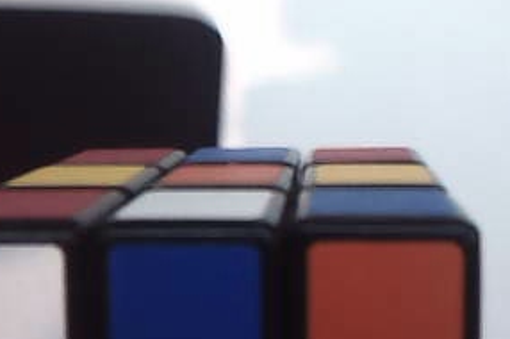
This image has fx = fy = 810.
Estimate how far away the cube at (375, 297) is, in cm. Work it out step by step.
Physical size ≈ 1.8 cm
Endpoints: (293, 297), (478, 297)
Apparent size = 478 − 293 = 185 px
Depth = focal length × physical size / apparent size = 810 × 1.8 / 185 = 7.9 cm
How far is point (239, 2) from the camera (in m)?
0.258
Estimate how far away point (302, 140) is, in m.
0.255
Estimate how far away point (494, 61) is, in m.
0.252
